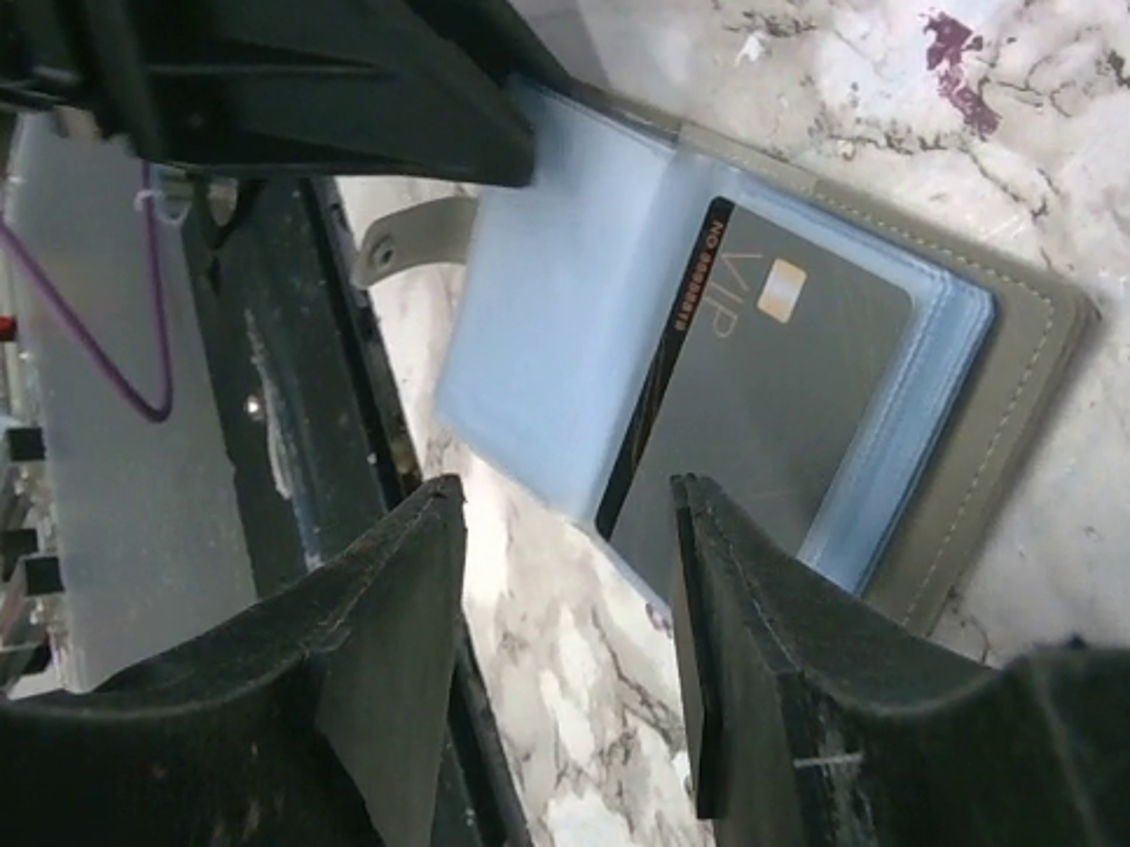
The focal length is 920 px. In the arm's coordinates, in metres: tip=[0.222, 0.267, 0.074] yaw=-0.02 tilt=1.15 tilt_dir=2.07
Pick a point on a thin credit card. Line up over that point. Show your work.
Thin credit card: at (777, 347)
Spot straight below the gripper: (772, 479)
Gap right in the image ≈ 0.002 m
Gap up in the image ≈ 0.026 m
Image right, in the arm's axes = (cos(yaw), sin(yaw)) = (cos(-0.02), sin(-0.02)) = (1.000, -0.020)
Image up, in the arm's axes = (-sin(yaw), cos(yaw)) = (0.020, 1.000)
Move = gap right * image right + gap up * image up = 0.002 * (1.000, -0.020) + 0.026 * (0.020, 1.000) = (0.003, 0.026) m
Target = tip + move = (0.222, 0.267) + (0.003, 0.026) = (0.225, 0.293) m
Length of the move = sqrt(0.003^2 + 0.026^2) = 0.026 m
Lined up to begin with (within 0.02 m)? 0.026 >= 0.02, so no
